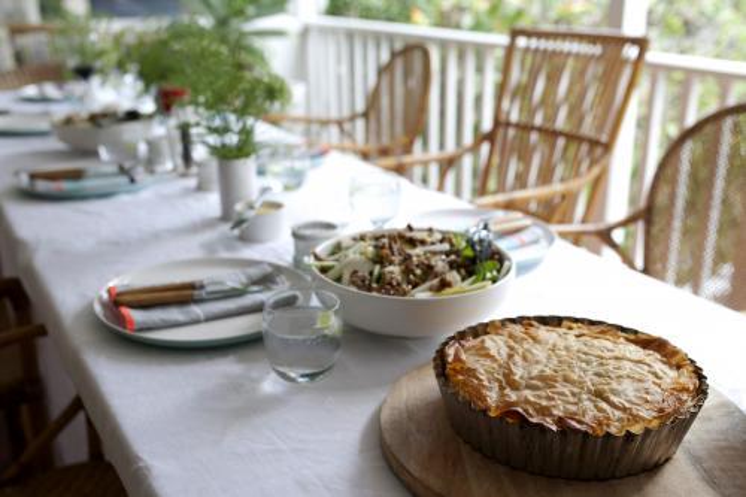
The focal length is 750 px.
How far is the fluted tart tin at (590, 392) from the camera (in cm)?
72.0
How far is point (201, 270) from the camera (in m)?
1.107
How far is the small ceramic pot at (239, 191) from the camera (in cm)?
161.5
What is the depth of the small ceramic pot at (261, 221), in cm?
148.1
